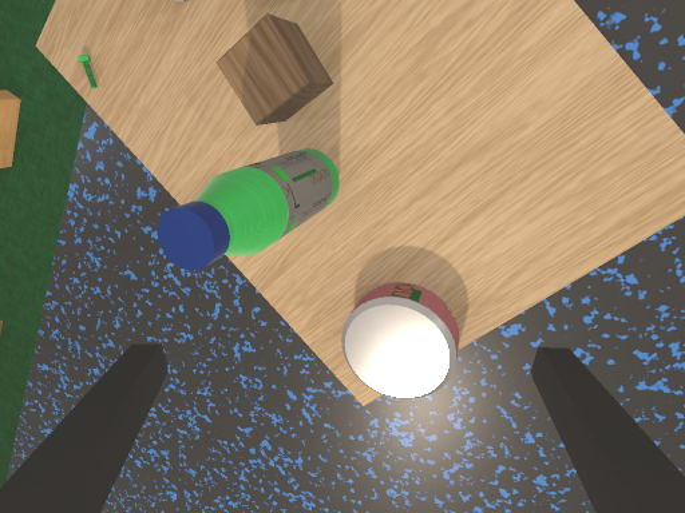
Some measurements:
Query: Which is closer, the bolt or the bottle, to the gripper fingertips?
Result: bottle
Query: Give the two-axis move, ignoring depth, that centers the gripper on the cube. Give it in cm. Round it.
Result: left by 5, then up by 4
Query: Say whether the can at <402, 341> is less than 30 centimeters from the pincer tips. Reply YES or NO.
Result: YES
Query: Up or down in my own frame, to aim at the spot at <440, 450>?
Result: down
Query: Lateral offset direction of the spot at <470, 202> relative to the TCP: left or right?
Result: right
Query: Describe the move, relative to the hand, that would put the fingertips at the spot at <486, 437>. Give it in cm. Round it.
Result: right by 11, then down by 24, then forward by 17
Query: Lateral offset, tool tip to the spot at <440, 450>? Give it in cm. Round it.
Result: right by 8
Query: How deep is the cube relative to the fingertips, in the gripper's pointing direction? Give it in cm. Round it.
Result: 21
